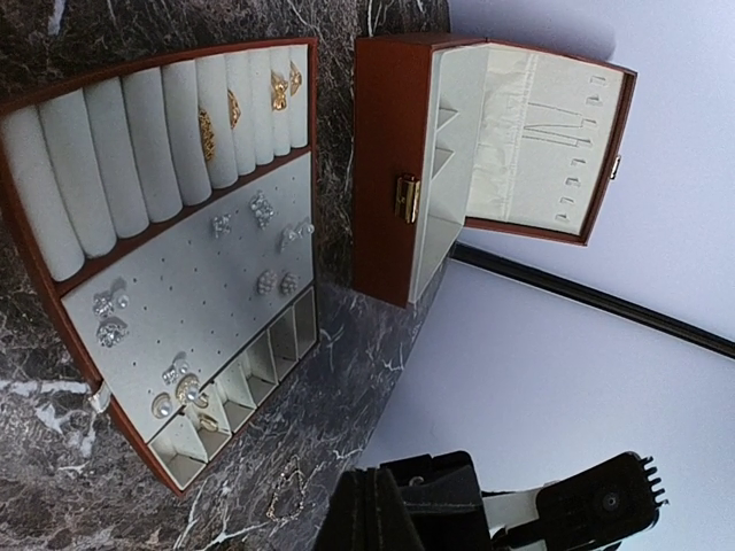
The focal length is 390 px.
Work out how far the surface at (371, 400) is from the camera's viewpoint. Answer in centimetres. 60.5 cm
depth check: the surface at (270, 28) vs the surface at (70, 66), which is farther The surface at (270, 28)
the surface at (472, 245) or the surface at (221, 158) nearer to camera The surface at (221, 158)
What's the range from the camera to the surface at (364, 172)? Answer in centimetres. 30.2 cm
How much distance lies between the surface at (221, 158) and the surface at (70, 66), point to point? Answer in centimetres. 7.3 cm
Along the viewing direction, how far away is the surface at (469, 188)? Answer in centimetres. 45.8 cm
